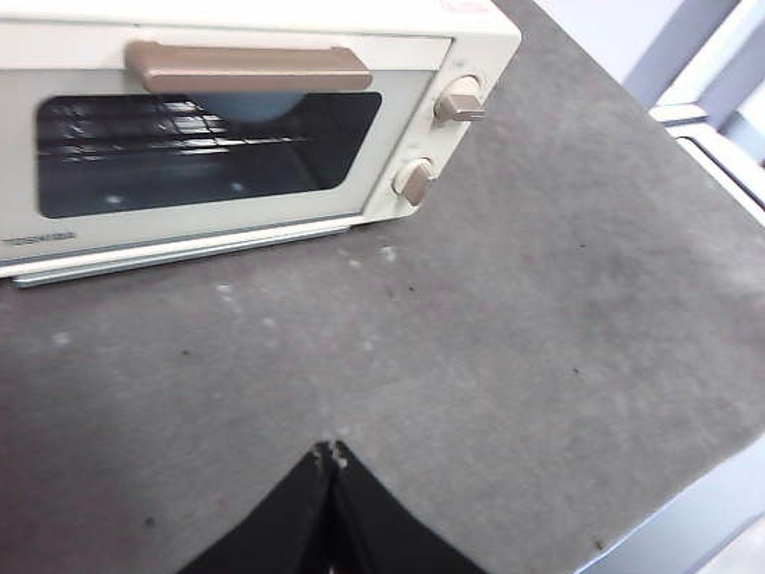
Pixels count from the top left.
Input: Operator check: the cream Toshiba oven left or right of TCP?
Output: Left
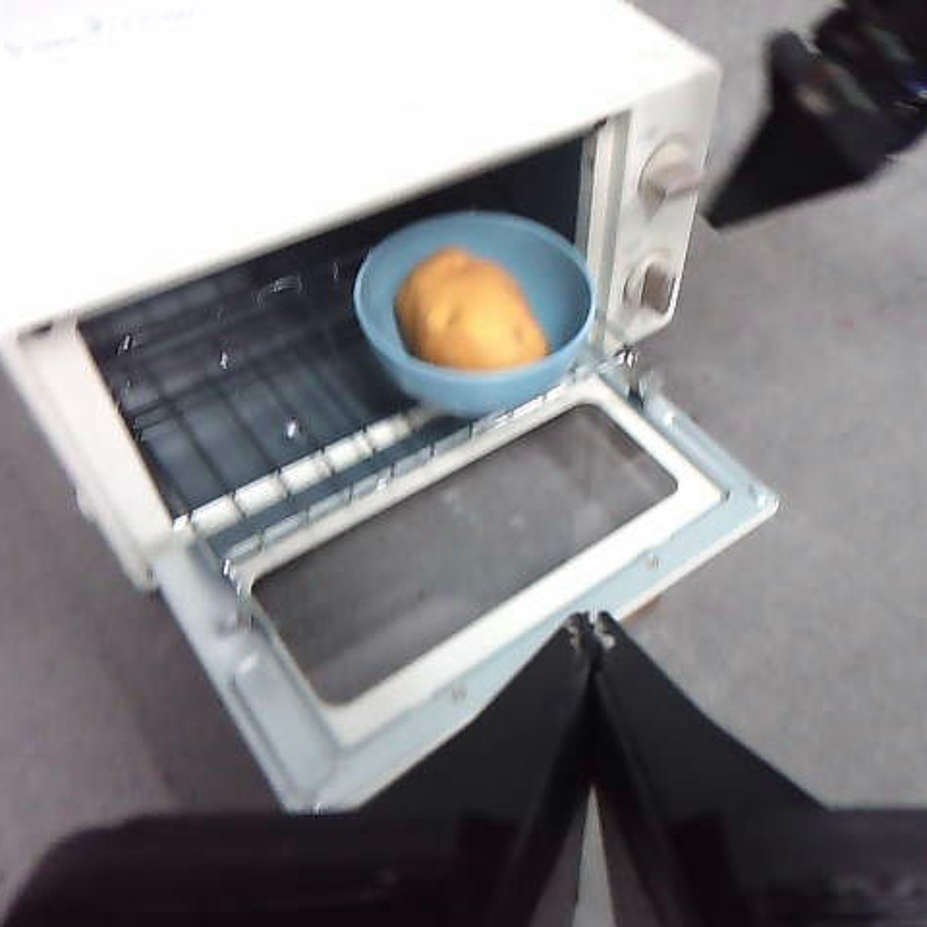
Input: Operator check: the blue bowl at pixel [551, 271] left or right of TCP?
Output: Left
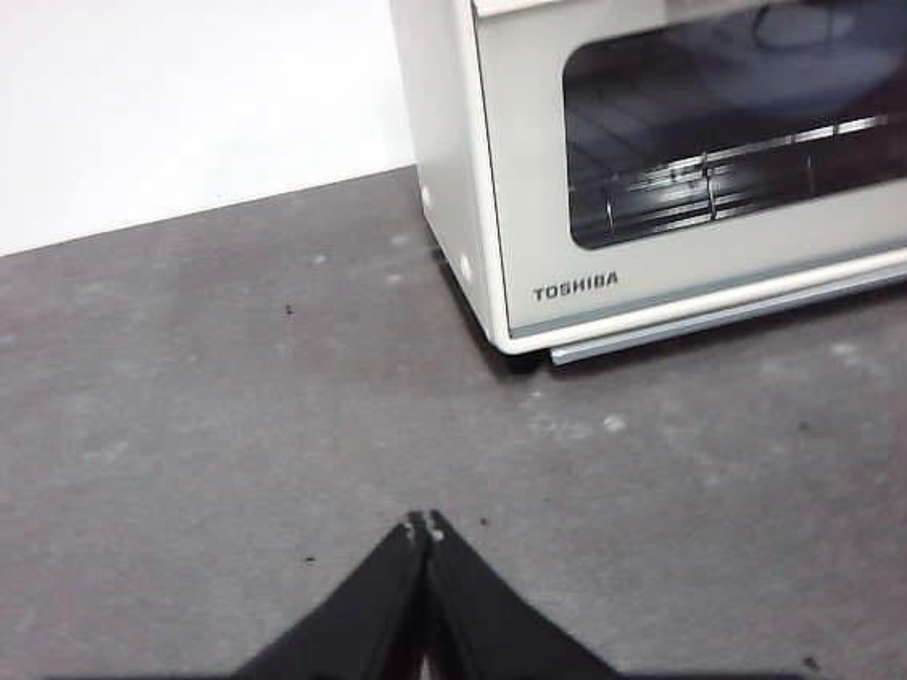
Input: Operator check: the cream Toshiba oven left or right of TCP?
Output: Right
